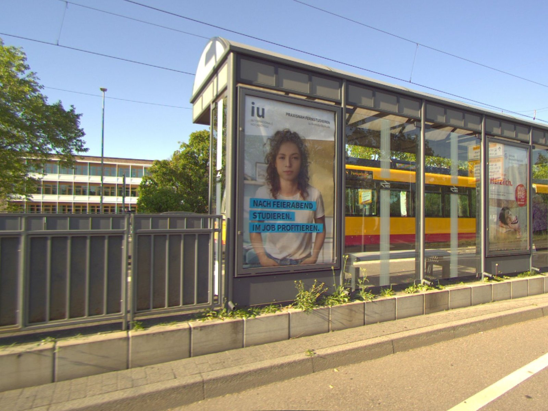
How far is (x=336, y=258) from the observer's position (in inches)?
155

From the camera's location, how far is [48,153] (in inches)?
915

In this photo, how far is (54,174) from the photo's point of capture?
72453 mm

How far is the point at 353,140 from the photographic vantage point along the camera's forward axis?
6.38 metres

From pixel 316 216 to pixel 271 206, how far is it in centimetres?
58

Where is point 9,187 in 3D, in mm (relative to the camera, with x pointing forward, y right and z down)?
(24603, -18371, -1198)

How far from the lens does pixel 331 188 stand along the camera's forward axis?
396cm

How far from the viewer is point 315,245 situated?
382 centimetres

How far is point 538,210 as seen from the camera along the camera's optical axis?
23.7 feet

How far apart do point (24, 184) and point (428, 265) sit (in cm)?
3109

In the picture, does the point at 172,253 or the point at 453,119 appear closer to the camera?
the point at 172,253

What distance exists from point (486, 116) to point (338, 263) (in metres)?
3.73

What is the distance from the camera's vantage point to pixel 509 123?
556cm

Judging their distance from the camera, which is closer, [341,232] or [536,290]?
[341,232]

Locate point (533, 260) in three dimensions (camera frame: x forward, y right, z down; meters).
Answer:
(7.00, 5.63, 1.14)

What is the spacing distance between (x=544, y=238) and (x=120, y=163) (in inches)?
3242

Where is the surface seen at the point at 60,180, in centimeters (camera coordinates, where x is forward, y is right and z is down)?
(7370, -4472, -505)

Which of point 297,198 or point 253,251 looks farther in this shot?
point 297,198

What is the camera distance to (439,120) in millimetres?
4786

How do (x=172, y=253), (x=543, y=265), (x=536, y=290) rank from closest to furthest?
1. (x=172, y=253)
2. (x=536, y=290)
3. (x=543, y=265)

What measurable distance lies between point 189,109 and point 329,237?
103 inches

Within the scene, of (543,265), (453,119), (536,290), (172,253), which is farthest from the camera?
(543,265)

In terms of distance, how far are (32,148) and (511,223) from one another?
25738 mm
